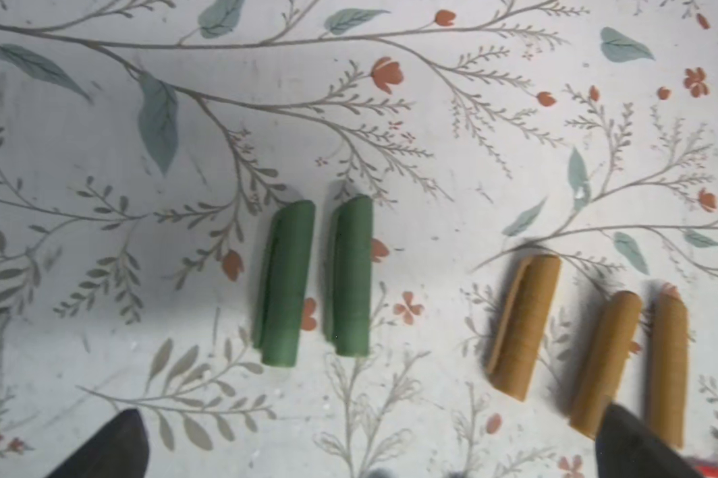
1. Sideways adjustment for the green pen at (294, 219)? Round it.
left 3 cm
2. How far must I push the gripper forward so the fingertips line up with the green pen at (294, 219)? Round it.
9 cm
